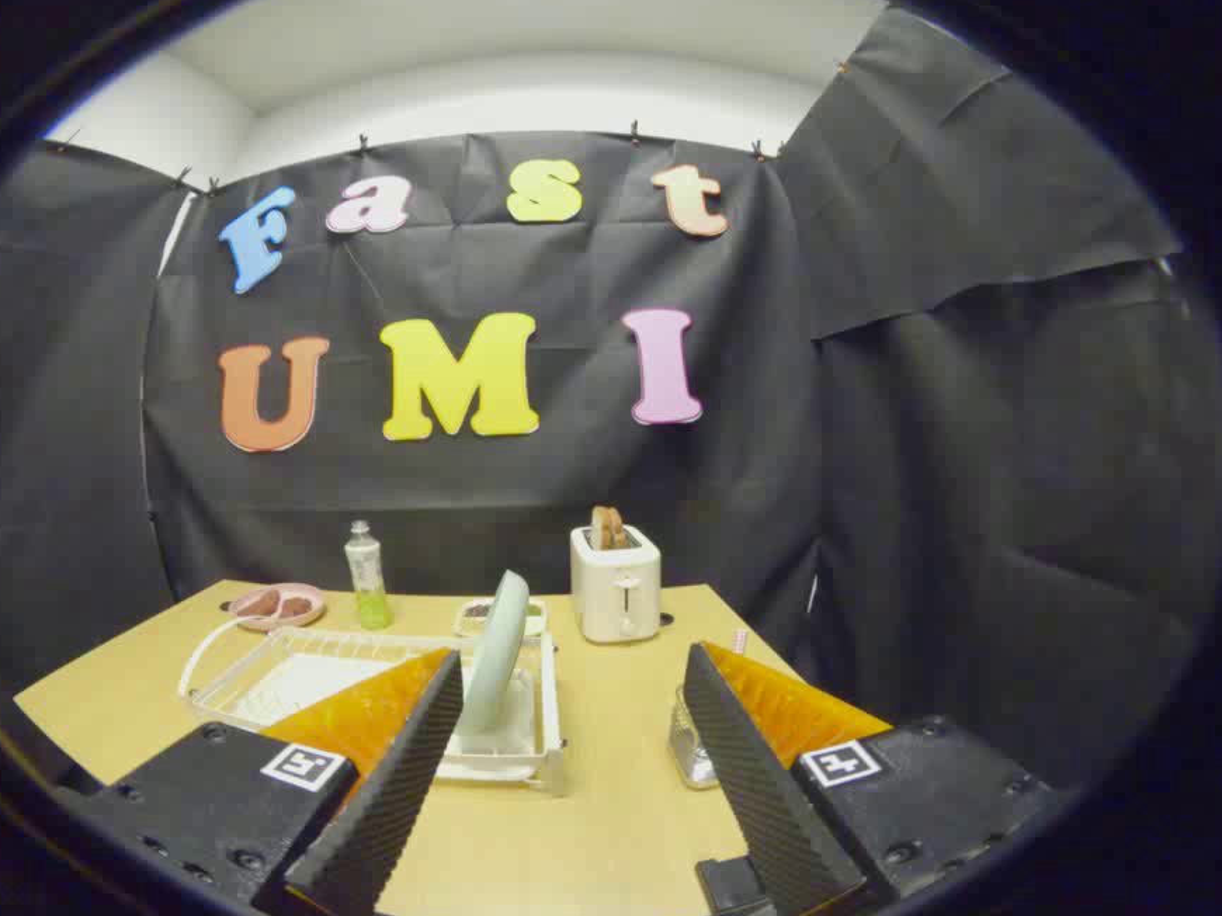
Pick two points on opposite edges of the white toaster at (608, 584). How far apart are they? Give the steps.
True size: about 13.4 cm
Edges: (572, 584), (659, 584)
Size in the image = 659 - 572 = 87 px
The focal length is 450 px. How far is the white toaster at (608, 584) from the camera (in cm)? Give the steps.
Depth = focal length * true size / size in the image = 450 * 13.4 / 87 = 69.3 cm
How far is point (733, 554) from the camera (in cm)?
105.0
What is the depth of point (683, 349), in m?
1.020
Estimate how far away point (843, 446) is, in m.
0.936
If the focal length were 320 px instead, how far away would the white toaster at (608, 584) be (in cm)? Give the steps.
Depth = focal length * true size / size in the image = 320 * 13.4 / 87 = 49.3 cm
